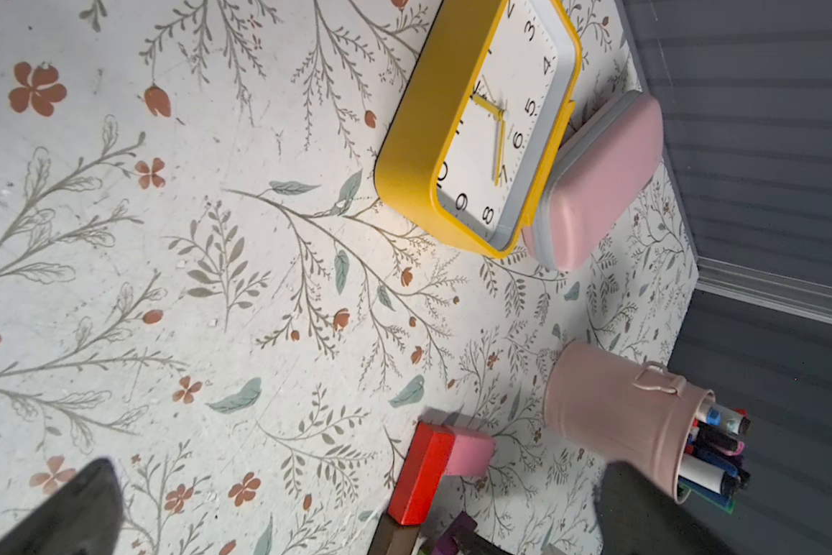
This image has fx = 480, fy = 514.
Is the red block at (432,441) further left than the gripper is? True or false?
false

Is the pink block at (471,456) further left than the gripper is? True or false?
false

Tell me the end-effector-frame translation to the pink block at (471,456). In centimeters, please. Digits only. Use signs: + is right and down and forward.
(8.0, 22.2, 17.9)

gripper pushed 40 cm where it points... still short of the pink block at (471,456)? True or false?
false

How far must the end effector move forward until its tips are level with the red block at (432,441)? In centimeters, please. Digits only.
16.1

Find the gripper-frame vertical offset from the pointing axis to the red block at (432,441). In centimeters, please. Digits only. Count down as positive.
18.6

